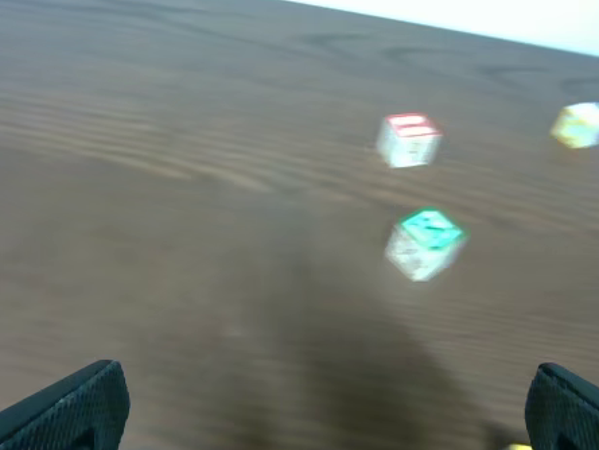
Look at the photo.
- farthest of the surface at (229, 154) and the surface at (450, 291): the surface at (229, 154)
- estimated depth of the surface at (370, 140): 372 millimetres
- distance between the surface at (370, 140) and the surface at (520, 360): 208 millimetres
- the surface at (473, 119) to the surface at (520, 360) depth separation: 167 millimetres
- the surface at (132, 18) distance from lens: 479 millimetres
